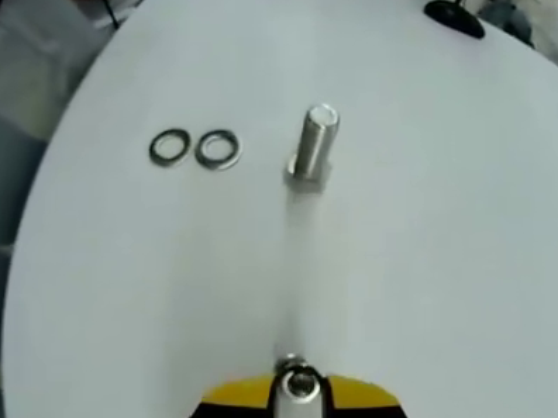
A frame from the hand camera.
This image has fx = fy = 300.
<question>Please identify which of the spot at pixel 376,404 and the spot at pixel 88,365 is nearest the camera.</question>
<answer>The spot at pixel 376,404</answer>
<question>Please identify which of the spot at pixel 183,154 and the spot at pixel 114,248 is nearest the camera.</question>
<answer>The spot at pixel 114,248</answer>
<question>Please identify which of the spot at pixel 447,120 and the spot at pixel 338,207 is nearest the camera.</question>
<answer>The spot at pixel 338,207</answer>
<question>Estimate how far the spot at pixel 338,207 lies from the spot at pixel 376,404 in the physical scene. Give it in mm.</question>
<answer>~145 millimeters</answer>
